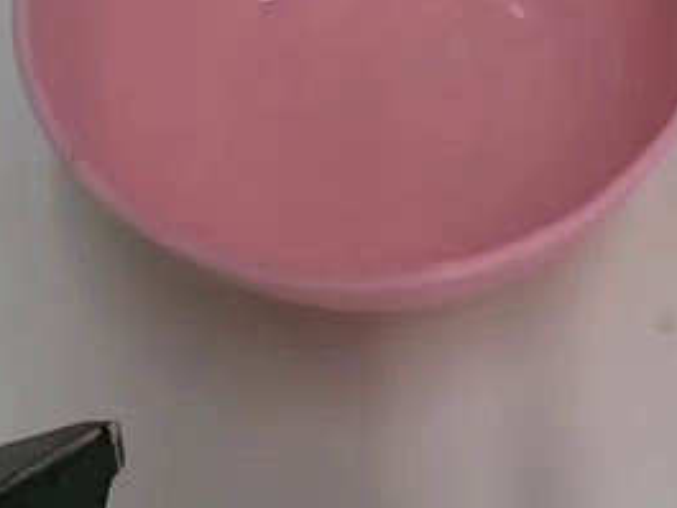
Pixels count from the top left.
The distance between the lens and the spot at pixel (601,496) is 8.3 inches.
Measured from the camera, the spot at pixel (333,187) is 9.3 inches away.
Looking through the camera, the spot at pixel (486,95) is about 9.5 inches away.
The spot at pixel (185,67) appears at a camera distance of 9.4 inches.
The direct distance between the spot at pixel (185,67) and the spot at pixel (601,496) works out to 5.3 inches.
The spot at pixel (486,95) lies at a distance from the spot at pixel (481,368) of about 2.6 inches.
